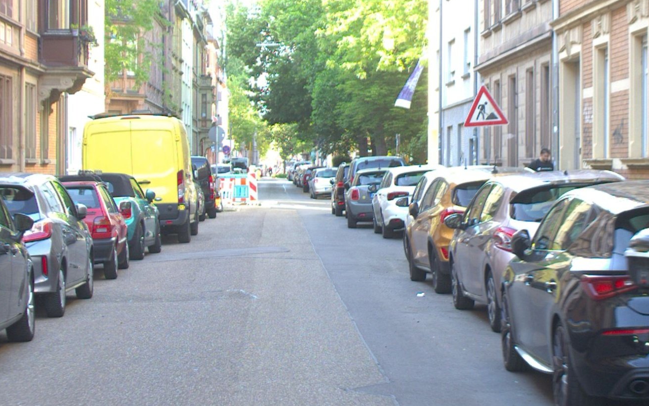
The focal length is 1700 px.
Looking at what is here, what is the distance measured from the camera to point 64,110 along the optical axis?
1885 inches

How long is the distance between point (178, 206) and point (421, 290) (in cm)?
1169

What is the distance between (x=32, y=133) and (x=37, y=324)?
27.9 meters

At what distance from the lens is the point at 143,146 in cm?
3259

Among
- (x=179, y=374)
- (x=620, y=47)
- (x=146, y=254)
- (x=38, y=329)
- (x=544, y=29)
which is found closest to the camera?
(x=179, y=374)

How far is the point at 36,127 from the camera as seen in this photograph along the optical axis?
42462 millimetres

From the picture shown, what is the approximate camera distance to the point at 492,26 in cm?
4723

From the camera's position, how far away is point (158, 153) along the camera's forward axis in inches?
1283

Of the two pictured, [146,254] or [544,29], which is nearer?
[146,254]

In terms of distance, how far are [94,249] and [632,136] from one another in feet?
41.6

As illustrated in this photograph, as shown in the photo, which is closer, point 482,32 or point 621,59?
point 621,59

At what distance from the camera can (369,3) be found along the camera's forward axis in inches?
2750

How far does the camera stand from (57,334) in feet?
53.2

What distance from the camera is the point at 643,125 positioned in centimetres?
2744

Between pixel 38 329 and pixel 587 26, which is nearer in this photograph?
pixel 38 329

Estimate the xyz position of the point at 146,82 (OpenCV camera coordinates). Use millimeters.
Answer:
(-8308, -5554, 79269)

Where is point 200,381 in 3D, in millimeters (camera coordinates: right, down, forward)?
(-909, 1294, 12448)

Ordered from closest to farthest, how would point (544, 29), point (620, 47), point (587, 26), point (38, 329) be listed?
point (38, 329), point (620, 47), point (587, 26), point (544, 29)

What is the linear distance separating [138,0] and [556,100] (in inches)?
1460

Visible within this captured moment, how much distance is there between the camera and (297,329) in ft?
54.2

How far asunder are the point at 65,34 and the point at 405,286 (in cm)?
2549

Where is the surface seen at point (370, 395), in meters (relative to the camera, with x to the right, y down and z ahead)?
(0.32, 1.32, 11.81)

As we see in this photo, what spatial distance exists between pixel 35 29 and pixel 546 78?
12802mm
